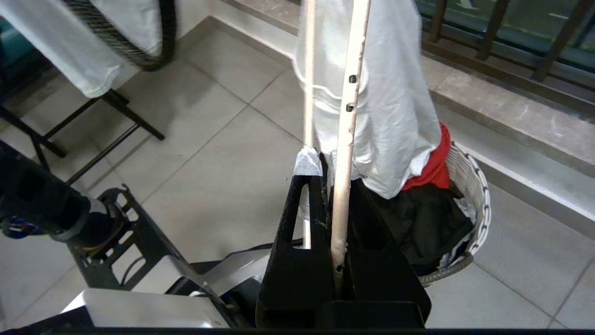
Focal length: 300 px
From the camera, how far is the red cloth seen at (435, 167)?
Roughly 61.9 centimeters from the viewpoint.
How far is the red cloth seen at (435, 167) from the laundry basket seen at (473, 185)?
Somewhere around 8.4 centimeters.
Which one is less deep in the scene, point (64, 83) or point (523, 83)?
Going with point (523, 83).
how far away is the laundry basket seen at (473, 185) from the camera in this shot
The camera is 61.1 centimeters from the laundry basket seen at (473, 185).
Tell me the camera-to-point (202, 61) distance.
Maybe 152.4 centimeters.
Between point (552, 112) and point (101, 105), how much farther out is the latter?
Point (101, 105) is farther by 91.3 centimeters.
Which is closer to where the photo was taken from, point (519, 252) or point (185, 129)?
Going with point (519, 252).
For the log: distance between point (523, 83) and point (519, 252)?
Straight line: 44.2 centimeters.
